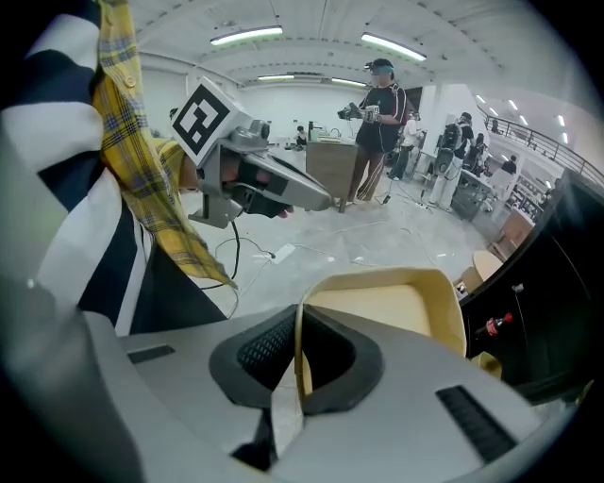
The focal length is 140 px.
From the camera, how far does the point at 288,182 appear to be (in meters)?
0.13

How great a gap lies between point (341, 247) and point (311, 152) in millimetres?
888

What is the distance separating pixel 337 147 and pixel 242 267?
1291mm

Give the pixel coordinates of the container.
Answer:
[397, 308]

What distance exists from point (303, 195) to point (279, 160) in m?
0.07

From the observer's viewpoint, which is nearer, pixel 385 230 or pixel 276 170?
pixel 276 170

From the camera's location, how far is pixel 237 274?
3.200ft

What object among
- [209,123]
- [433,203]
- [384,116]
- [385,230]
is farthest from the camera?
[433,203]

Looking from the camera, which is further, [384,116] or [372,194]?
[372,194]

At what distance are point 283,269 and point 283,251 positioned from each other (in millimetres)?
177

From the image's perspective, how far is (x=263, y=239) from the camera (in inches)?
49.75

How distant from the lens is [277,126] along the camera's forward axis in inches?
165.08

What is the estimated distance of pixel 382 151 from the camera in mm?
1209

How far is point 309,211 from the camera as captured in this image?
161.2 cm

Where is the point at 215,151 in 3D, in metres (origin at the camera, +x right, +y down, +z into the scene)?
(-0.081, -0.082, 0.108)

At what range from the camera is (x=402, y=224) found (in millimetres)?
1512

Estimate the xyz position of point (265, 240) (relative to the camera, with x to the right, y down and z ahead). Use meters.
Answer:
(-0.330, 0.003, 1.254)

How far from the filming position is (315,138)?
1.13 metres
